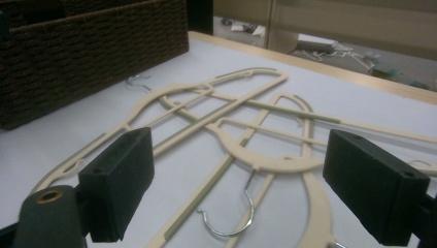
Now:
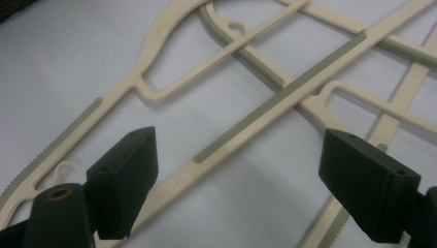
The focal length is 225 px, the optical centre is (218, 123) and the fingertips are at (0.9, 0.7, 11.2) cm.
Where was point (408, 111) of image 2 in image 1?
[260, 126]
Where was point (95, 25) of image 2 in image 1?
[104, 108]
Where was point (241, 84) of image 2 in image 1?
[177, 123]
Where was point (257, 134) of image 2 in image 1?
[182, 140]
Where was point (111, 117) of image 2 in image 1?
[110, 140]
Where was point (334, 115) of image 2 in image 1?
[224, 131]
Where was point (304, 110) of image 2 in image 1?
[207, 129]
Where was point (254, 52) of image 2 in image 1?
[184, 111]
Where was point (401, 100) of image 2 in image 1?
[256, 122]
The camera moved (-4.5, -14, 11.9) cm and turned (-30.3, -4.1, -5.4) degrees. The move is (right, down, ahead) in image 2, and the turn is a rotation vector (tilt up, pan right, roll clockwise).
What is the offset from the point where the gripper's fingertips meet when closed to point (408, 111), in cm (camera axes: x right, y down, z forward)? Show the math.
Same point in image 1: (260, 126)
Lens distortion: small
With the camera's turn undone = (260, 126) rotated by (30.3, 4.1, 5.4) degrees = (290, 0)
Parallax in x = 290 − 408 = -118 px
Pixels from centre = 290 − 218 = 72 px
Depth = (focal length × move right − pixels from centre × move ahead) / parallax = (225 × (-4.5) − 72 × 11.9) / (-118) = (-1012.5 − 856.8) / (-118) = -1869.3 / (-118) = 15.8 cm
Right of the camera ≈ 13.5 cm
Down from the camera ≈ -0.9 cm
From the fingertips = (right, down, depth) − fingertips = (13.5, -0.9, 15.8) − (0.9, 0.7, 11.2) = (12.6, -1.6, 4.6) cm
Between the fingers? no
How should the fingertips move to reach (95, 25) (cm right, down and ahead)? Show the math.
Same point in image 1: (104, 108)
Lens distortion: small
With the camera's turn undone = (104, 108) rotated by (30.3, 4.1, 5.4) degrees = (110, -39)
Parallax in y = -39 − 25 = -64 px
Pixels from centre = -39 − 123 = -162 px
Depth = (focal length × move down − pixels from centre × move ahead) / parallax = (225 × (-14) − (-162) × 11.9) / (-64) = (-3150 − (-1927.8)) / (-64) = -1222.2 / (-64) = 19.1 cm
Right of the camera = (x − centre x) × depth / focal length = (95 − 218) × 19.1 / 225 = -10.4 cm
Down from the camera = (y − centre y) × depth / focal length = (25 − 123) × 19.1 / 225 = -8.3 cm
From the fingertips = (right, down, depth) − fingertips = (-10.4, -8.3, 19.1) − (0.9, 0.7, 11.2) = (-11.3, -9.0, 7.9) cm
Between the fingers? no
